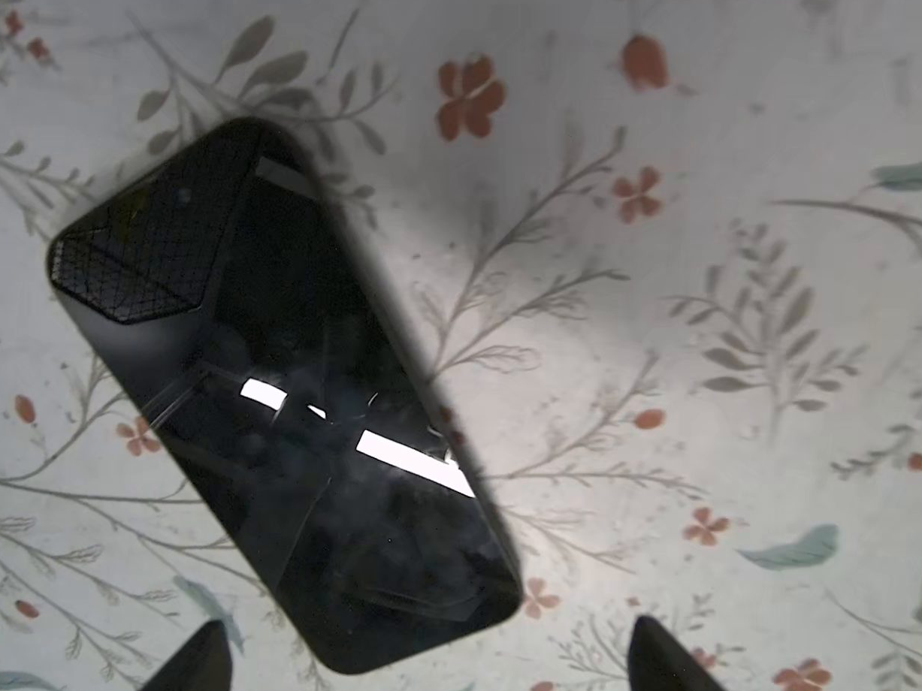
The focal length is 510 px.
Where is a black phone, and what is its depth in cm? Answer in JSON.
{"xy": [207, 281], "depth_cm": 12.1}
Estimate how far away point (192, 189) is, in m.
0.11
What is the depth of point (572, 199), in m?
0.12
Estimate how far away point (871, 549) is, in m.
0.15
